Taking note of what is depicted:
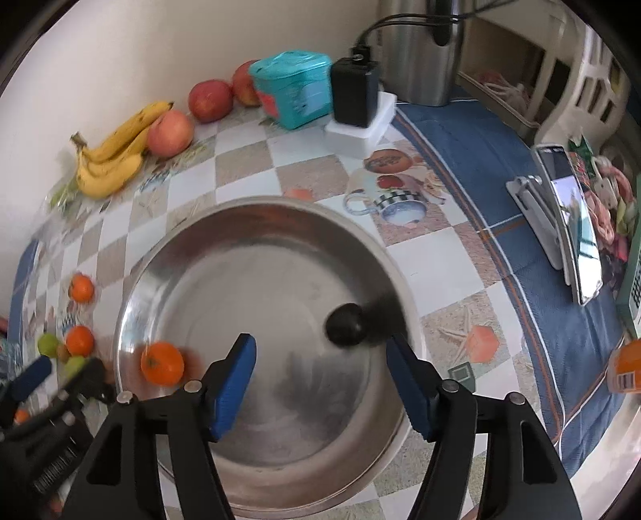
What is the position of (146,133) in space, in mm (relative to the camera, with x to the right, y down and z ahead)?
(-272, -223, 267)

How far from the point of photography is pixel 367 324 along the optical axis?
151 mm

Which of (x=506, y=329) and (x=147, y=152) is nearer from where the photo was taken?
(x=506, y=329)

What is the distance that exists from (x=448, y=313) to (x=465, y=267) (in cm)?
4.4

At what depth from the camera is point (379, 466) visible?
10.3cm

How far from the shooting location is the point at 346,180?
0.724 ft

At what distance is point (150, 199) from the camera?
24.8 centimetres

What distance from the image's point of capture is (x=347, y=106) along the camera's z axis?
19.0 centimetres

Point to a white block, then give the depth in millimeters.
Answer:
(358,137), 208 millimeters

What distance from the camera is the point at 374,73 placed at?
0.16 meters

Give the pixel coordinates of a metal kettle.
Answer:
(421, 52)

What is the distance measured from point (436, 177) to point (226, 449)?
30.4 cm

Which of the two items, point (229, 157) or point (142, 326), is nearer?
point (142, 326)

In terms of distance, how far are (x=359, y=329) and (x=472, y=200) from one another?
173 mm

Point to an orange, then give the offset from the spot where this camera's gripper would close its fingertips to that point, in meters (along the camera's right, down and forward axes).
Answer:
[162, 363], offset (-0.115, 0.028, 0.015)

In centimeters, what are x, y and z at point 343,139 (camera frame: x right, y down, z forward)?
(2.4, -13.6, 21.8)

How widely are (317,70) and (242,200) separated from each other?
0.576 ft

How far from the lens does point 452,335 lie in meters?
0.16

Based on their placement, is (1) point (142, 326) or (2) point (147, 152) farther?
(2) point (147, 152)

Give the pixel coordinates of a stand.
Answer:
[538, 221]

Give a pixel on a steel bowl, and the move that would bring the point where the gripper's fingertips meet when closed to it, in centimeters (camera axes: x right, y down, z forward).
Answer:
[261, 280], offset (-4.7, -3.2, 6.1)

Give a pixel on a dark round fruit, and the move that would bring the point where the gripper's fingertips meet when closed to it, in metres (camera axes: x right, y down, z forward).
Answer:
(345,324), offset (0.015, -0.006, 0.021)

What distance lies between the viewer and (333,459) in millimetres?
130
